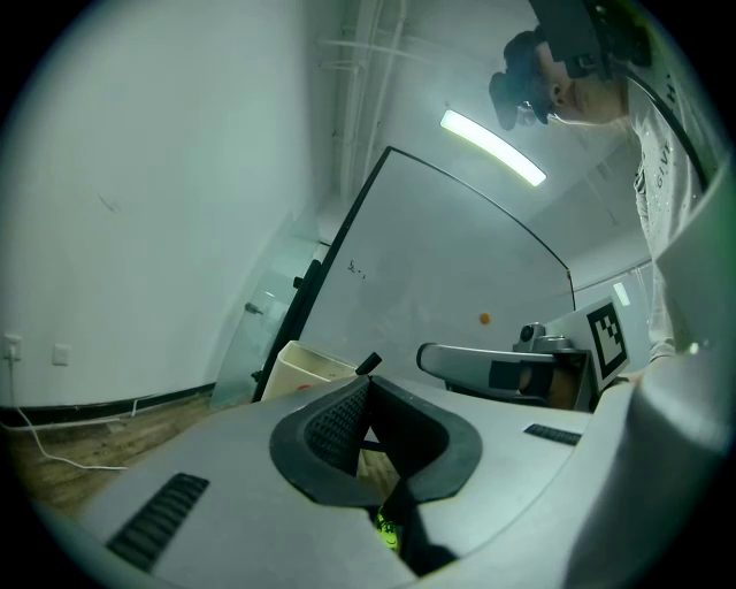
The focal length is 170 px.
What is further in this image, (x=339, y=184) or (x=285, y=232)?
(x=339, y=184)

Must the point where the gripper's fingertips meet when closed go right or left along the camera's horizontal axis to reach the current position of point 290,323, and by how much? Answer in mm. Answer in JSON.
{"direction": "left", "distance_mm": 163}

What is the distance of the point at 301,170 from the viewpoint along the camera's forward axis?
179.7 centimetres

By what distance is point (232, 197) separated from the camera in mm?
1061

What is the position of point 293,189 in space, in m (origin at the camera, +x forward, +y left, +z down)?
(1.817, 0.900, -1.261)

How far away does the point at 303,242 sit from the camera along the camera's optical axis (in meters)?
2.594

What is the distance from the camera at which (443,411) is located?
0.064 m

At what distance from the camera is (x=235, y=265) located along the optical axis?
1399 millimetres

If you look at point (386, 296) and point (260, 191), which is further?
point (260, 191)

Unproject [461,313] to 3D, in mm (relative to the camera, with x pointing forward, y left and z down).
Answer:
(428, -248, 53)

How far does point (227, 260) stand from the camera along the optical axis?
1277 mm

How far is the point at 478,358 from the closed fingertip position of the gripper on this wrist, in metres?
0.073

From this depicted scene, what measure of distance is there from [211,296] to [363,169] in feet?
8.476

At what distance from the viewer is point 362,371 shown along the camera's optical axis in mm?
237

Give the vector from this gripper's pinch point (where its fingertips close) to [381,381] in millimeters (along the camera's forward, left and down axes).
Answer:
(-9, 0, 1)

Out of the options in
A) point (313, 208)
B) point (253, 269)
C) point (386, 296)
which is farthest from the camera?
point (313, 208)

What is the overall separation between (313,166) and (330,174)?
636 millimetres

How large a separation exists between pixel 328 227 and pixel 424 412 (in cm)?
304.0

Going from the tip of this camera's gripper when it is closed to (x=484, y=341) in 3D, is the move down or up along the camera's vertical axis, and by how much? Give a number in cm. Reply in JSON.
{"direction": "down", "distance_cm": 8.0}

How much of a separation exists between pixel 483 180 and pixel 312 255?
10.009 feet

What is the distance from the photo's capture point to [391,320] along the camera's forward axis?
1.248 ft

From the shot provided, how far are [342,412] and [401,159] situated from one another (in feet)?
2.505

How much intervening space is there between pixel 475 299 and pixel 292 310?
1.557ft

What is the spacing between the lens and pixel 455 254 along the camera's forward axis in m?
0.478

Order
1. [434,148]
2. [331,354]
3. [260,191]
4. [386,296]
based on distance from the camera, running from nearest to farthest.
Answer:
[331,354] < [386,296] < [260,191] < [434,148]

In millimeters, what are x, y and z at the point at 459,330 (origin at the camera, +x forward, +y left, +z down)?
(413, -235, 96)

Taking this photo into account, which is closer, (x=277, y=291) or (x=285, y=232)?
(x=285, y=232)
